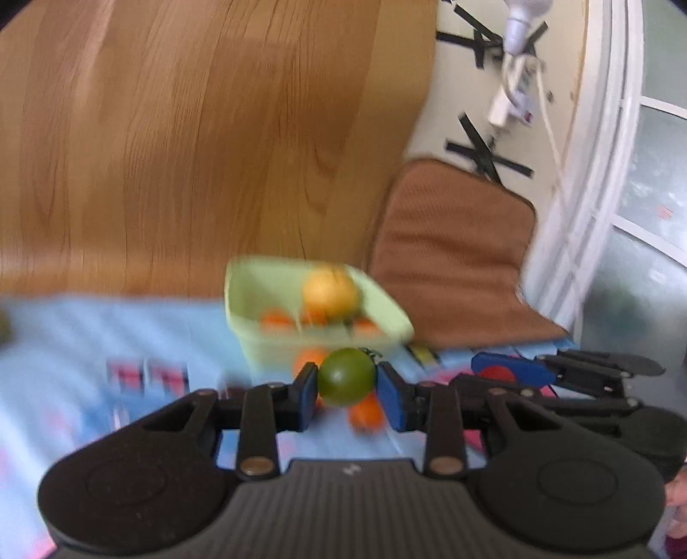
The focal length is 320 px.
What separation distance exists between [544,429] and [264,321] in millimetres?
264

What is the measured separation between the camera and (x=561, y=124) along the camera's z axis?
489 millimetres

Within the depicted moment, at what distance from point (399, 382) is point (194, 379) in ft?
0.629

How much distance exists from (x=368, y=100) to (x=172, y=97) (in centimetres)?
22.8

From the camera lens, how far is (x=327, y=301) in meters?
0.352

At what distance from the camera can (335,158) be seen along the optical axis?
1.224 ft

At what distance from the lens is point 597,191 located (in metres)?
0.491

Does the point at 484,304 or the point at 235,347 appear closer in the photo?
the point at 235,347

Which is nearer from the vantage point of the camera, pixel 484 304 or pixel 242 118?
pixel 242 118

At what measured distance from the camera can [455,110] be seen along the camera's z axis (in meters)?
0.404

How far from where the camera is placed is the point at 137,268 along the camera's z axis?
13.37 inches

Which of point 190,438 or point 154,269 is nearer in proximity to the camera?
point 190,438

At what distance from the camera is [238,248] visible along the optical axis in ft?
1.301

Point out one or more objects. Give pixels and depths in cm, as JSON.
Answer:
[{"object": "basket", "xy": [275, 344], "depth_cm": 24.7}, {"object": "light blue cloth", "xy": [86, 335], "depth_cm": 23.4}]

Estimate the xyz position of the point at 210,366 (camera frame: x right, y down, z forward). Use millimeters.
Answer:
(-124, 62, 259)

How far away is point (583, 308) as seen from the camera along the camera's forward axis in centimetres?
53.8

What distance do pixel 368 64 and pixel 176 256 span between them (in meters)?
0.336

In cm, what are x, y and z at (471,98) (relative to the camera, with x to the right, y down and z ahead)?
(18.5, -30.3, 40.0)
